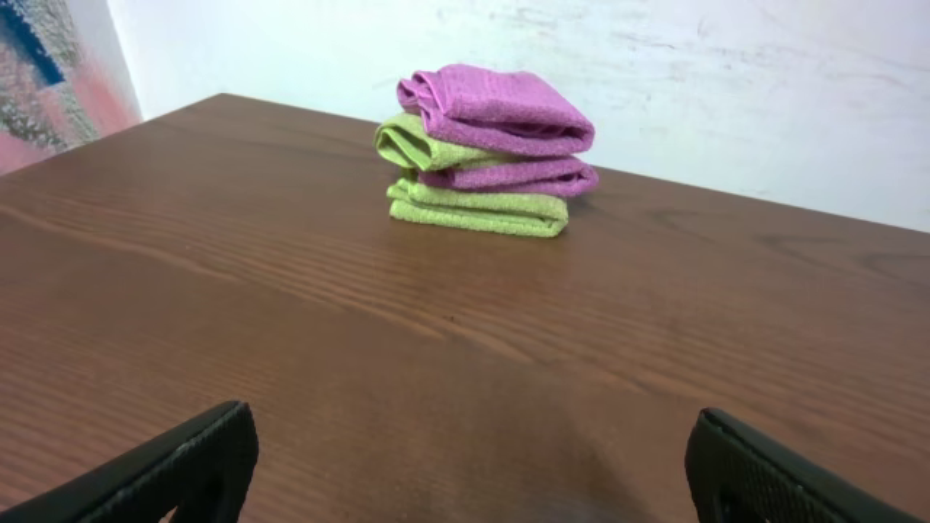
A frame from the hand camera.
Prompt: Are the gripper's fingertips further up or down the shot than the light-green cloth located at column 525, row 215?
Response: The gripper's fingertips are further down in the shot.

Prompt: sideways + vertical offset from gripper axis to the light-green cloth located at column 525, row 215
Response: The sideways and vertical offset from the gripper's axis to the light-green cloth located at column 525, row 215 is 5cm right and 8cm down.

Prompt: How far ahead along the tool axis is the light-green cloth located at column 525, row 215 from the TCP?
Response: Projected onto the approach axis, the distance from the fingertips to the light-green cloth located at column 525, row 215 comes to 33cm.

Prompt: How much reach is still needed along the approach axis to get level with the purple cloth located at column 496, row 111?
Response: In the pointing direction, the distance still to close between the jaws and the purple cloth located at column 496, row 111 is 31cm.

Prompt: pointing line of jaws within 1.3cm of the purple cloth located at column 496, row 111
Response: no

